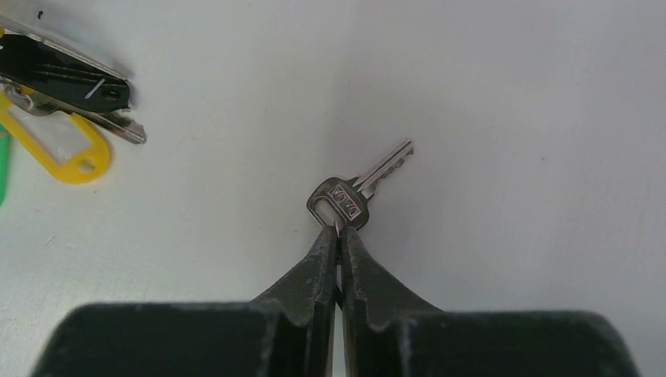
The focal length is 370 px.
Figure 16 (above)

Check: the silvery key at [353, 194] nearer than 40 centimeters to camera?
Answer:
Yes.
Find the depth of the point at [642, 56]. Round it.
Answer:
Approximately 17 centimeters.
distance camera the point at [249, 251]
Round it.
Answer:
Approximately 15 centimeters.
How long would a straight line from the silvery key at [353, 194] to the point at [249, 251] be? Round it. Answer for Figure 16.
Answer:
Approximately 5 centimeters.
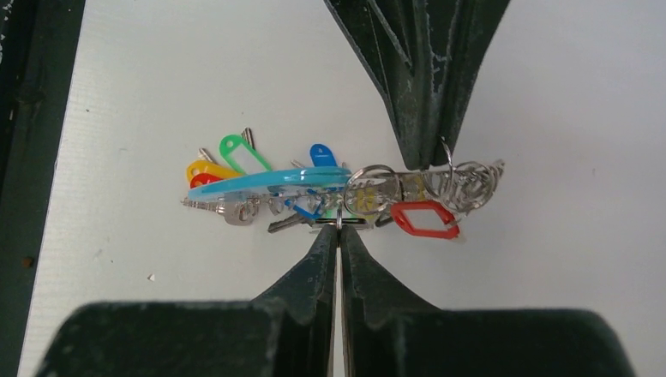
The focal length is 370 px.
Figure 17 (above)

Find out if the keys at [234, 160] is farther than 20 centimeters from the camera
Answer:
Yes.
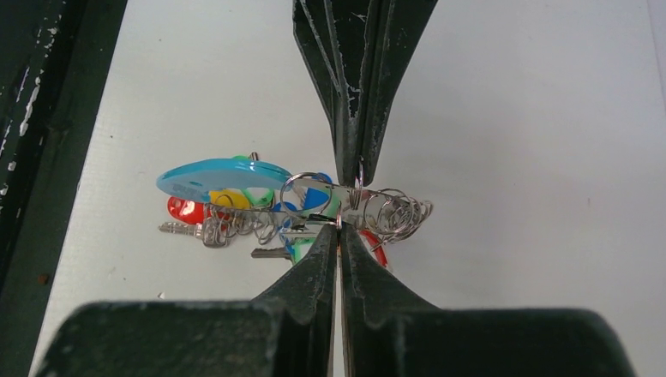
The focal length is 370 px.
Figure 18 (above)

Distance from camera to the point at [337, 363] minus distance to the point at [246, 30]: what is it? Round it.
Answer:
Approximately -27 centimeters.
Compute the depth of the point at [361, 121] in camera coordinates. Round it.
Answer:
Approximately 14 centimeters.
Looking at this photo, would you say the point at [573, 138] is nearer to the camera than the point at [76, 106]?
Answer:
No.
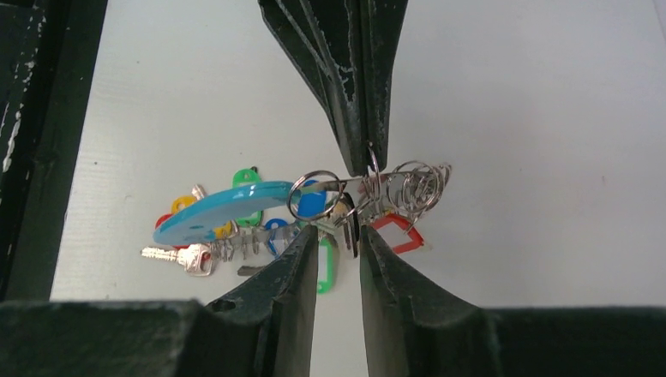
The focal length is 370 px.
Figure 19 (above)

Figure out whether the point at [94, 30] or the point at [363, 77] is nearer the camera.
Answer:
The point at [363, 77].
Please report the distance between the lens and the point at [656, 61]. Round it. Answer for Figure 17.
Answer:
Approximately 49 centimeters.
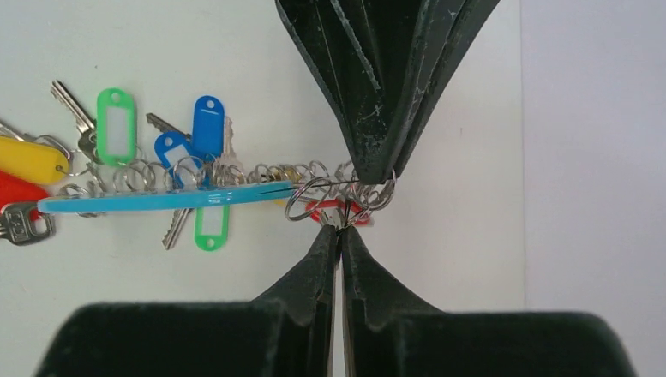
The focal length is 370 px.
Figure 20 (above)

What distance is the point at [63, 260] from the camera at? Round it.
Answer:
Approximately 22 centimeters.
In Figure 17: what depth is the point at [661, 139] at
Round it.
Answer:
Approximately 47 centimeters.
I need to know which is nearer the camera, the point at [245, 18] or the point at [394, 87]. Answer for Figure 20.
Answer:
The point at [394, 87].
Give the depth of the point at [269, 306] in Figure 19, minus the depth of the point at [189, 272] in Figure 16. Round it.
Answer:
-8 centimeters.
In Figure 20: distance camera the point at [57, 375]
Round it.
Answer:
Approximately 3 centimeters.
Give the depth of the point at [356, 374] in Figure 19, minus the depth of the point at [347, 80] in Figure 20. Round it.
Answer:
16 centimeters.
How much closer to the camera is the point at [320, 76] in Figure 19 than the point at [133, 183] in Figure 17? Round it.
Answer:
13 centimeters.
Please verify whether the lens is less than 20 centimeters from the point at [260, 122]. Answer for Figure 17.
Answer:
No.
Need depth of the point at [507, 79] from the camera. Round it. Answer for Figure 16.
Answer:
Approximately 16 centimeters.
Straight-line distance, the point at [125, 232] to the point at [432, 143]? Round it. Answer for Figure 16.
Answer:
Approximately 13 centimeters.
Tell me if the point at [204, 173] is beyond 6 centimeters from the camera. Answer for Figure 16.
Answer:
Yes.
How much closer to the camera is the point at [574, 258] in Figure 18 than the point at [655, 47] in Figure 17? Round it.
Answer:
8 centimeters.
